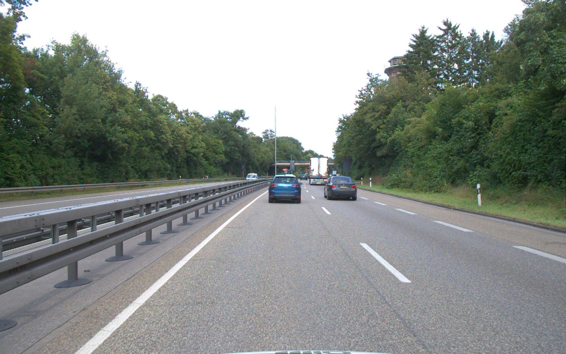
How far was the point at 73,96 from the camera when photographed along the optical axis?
135 feet

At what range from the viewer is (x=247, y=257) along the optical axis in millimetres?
8881

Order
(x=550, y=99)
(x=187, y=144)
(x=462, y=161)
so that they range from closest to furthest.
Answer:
(x=550, y=99), (x=462, y=161), (x=187, y=144)

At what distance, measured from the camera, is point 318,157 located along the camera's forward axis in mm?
67813

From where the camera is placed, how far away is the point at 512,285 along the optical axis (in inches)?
272

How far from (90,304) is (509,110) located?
25.2 metres

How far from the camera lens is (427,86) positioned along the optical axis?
193 feet

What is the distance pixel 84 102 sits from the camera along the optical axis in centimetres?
4092

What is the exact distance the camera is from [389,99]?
5721 cm

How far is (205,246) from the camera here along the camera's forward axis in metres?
10.1

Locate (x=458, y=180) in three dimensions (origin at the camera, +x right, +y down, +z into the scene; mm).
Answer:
(11593, 400, 32288)

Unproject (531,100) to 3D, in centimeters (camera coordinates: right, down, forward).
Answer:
(1180, -342, 2305)

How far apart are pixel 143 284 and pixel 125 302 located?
85 centimetres

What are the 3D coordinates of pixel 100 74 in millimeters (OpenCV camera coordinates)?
(-19122, -9710, 48692)

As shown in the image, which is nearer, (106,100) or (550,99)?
(550,99)

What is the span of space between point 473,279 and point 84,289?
18.4 ft

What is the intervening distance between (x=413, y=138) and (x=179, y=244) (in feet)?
132

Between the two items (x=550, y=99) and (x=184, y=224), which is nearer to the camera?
(x=184, y=224)

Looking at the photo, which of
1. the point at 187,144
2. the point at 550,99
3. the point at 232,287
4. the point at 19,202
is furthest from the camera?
the point at 187,144

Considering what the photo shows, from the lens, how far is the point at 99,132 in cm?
4440

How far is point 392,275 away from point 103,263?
5023 millimetres

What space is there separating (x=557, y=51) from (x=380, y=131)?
38.2 metres
